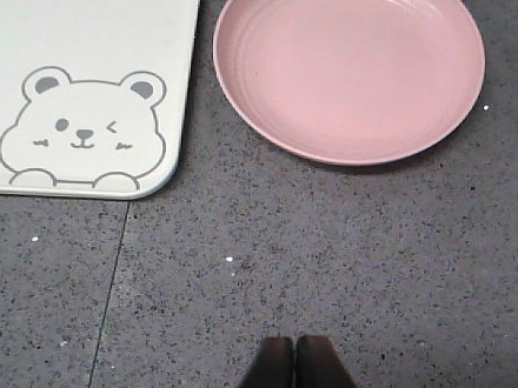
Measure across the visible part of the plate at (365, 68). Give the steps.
Real size ~ 19.3 cm
Opposite edges: (216, 68), (484, 68)
Size in the image = 484 - 216 = 268 px
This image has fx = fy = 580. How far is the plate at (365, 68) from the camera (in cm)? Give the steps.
Distance from the camera = focal length * real size / size in the image = 580 * 19.3 / 268 = 41.8 cm
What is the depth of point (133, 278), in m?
0.381
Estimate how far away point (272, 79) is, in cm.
44.0
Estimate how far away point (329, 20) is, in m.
0.463
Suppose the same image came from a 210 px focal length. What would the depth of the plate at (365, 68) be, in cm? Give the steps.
Distance from the camera = focal length * real size / size in the image = 210 * 19.3 / 268 = 15.1 cm
